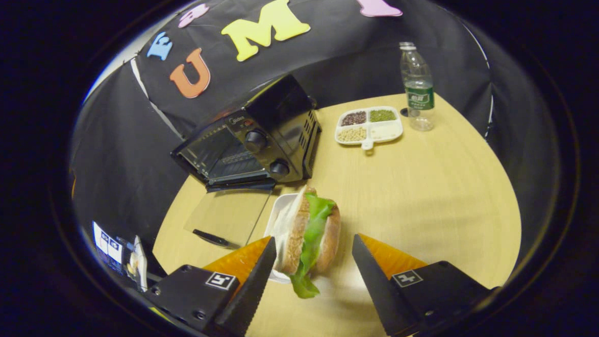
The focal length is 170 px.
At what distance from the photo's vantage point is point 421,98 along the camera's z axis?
22.0cm

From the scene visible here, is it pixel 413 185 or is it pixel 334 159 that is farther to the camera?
pixel 334 159

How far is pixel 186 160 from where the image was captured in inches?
15.27

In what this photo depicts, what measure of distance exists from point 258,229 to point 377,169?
0.265 meters

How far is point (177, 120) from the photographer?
93.7cm

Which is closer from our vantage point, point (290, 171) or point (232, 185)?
point (290, 171)

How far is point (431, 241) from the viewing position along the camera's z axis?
0.140m

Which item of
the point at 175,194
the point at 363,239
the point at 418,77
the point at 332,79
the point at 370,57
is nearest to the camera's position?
the point at 363,239

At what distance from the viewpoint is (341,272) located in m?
0.175

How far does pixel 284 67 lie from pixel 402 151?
0.550m

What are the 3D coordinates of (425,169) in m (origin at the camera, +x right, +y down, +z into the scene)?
(0.213, -0.001, 0.219)

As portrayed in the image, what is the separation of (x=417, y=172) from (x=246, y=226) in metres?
0.354

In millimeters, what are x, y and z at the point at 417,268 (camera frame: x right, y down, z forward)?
(73, 71, 64)

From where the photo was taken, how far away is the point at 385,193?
23.2 cm

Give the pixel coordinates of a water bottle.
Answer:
(417, 86)

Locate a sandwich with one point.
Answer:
(309, 236)

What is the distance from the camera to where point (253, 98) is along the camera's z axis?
232mm

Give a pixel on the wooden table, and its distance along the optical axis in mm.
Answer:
(428, 191), 192 mm

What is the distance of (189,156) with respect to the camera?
0.391 m

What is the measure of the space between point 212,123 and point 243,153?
21.7cm

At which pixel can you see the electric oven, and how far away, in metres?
[249,142], 0.249 metres

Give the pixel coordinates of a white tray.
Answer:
(277, 208)

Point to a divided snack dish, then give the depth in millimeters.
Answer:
(369, 124), 355 millimeters
